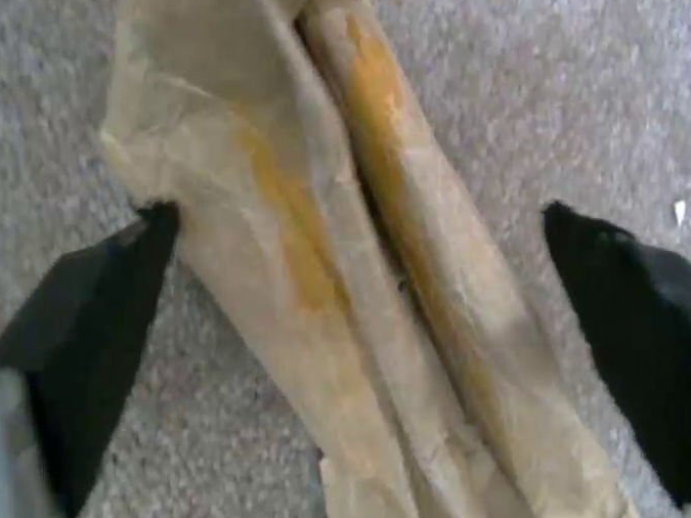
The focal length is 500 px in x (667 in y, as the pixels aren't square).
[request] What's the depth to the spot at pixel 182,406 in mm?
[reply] 128
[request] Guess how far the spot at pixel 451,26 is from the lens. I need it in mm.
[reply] 152
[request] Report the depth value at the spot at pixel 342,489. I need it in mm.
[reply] 142
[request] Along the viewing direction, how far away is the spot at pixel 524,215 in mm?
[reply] 168
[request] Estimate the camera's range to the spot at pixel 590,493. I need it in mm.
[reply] 129
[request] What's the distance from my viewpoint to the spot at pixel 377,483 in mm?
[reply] 139
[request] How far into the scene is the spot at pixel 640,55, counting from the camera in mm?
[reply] 185
